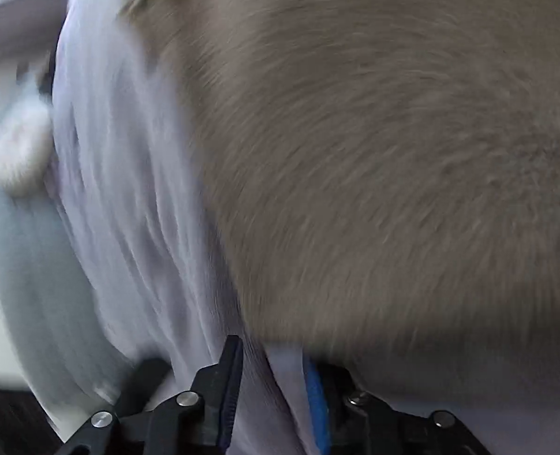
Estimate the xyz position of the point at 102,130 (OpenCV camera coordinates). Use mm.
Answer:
(-207, -124, 283)

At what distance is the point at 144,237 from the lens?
244 millimetres

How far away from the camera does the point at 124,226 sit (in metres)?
0.27

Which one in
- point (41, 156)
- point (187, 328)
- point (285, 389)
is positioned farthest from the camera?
point (41, 156)

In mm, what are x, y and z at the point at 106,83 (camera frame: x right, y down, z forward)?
(-196, -177, 259)

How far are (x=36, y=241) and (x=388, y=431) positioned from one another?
1.22 metres

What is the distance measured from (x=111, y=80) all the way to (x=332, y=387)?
33.6cm

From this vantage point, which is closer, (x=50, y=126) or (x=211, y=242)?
(x=211, y=242)

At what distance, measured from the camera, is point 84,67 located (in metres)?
0.33

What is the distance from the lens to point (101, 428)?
0.06 metres

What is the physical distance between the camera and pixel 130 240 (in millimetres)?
265

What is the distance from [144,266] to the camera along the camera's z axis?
0.821 feet

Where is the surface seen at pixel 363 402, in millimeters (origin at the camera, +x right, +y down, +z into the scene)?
(26, 52, 73)

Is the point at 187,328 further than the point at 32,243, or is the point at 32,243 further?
the point at 32,243

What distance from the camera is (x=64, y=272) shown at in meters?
0.80

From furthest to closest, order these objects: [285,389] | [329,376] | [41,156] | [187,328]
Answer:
[41,156] > [187,328] > [285,389] > [329,376]

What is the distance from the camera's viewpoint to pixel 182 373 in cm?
24.4

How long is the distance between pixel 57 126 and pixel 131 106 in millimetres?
834

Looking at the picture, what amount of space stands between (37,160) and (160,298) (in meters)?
1.02

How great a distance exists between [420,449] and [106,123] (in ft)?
1.22

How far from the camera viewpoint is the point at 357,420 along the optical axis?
68 mm

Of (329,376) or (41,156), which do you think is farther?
(41,156)

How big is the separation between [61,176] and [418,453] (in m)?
1.09
